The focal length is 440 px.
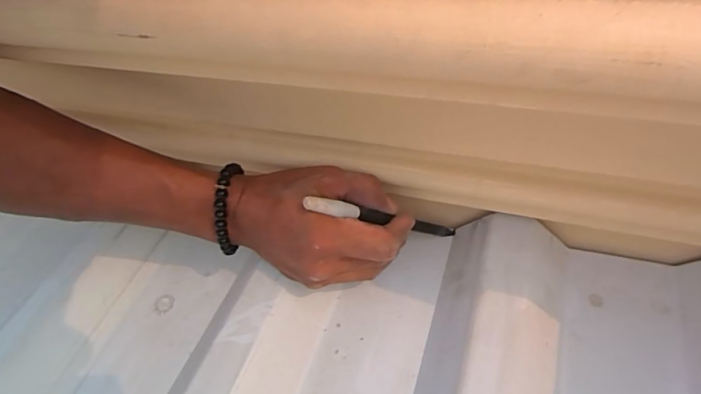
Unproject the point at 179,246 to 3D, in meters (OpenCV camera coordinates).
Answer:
(-0.149, 0.044, 0.397)

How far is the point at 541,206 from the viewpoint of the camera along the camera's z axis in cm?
29.0

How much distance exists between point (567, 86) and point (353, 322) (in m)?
0.232

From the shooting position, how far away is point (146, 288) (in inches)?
14.93

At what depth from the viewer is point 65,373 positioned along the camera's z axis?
1.080 ft

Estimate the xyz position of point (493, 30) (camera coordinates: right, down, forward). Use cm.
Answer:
(5.1, -5.8, 15.6)

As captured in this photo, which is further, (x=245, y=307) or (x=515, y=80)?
(x=245, y=307)

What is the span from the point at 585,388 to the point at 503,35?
9.35 inches

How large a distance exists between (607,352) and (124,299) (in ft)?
1.210

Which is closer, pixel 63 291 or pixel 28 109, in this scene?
pixel 28 109

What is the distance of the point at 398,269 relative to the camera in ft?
1.173

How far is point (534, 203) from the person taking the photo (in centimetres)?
28.9

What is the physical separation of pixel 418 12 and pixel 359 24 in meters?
0.024

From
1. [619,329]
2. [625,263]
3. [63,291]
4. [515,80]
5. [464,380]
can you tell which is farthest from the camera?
[63,291]

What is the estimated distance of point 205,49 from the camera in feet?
0.692

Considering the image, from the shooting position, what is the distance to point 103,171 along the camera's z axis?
282 millimetres

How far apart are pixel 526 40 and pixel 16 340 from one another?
387 millimetres

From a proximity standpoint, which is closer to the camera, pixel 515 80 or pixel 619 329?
pixel 515 80

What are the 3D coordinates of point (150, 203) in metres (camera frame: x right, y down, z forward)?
(-0.129, 0.005, 0.294)

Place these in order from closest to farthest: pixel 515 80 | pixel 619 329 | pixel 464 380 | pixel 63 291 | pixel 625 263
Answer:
pixel 515 80
pixel 464 380
pixel 619 329
pixel 625 263
pixel 63 291

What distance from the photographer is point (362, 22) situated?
174 mm

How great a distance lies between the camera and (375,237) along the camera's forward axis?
28.0 centimetres

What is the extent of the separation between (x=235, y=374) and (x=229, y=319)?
0.138ft
